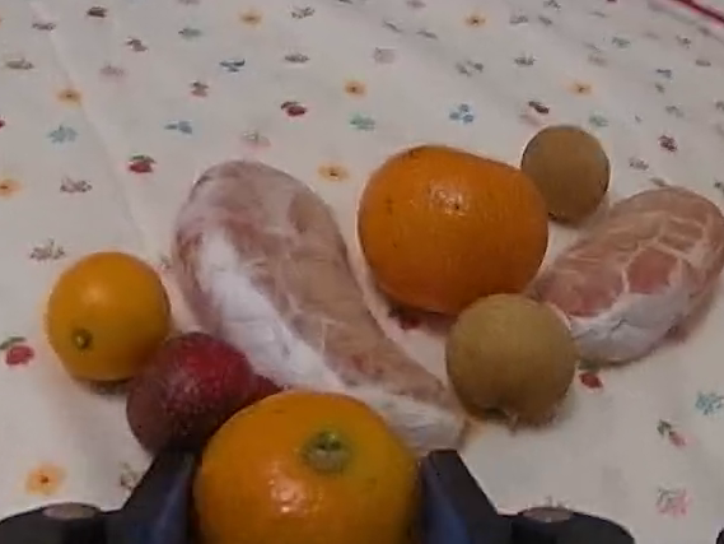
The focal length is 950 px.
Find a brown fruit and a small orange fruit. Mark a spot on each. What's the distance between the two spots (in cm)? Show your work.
Brown fruit: pixel (512, 359), depth ≈ 19.3 cm
Small orange fruit: pixel (454, 227), depth ≈ 20.6 cm
Offset across the image ≈ 3.0 cm
Depth offset = 20.6 − 19.3 = 1.3 cm
Total distance = √(offset across the image² + depth offset²) = √(3.0² + 1.3²) = 3.3 cm
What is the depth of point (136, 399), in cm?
17.2
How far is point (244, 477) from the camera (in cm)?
13.5
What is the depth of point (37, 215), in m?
0.227
